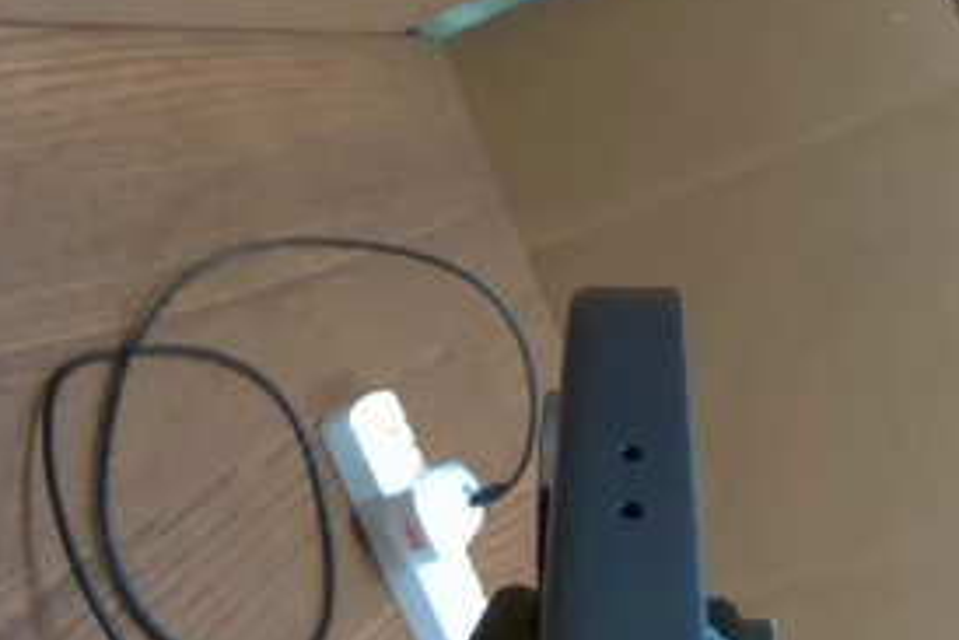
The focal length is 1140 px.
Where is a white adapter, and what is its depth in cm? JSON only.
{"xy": [407, 498], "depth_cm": 67.9}
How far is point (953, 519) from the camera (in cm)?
99.4
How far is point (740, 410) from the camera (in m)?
1.035
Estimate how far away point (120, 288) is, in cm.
58.3
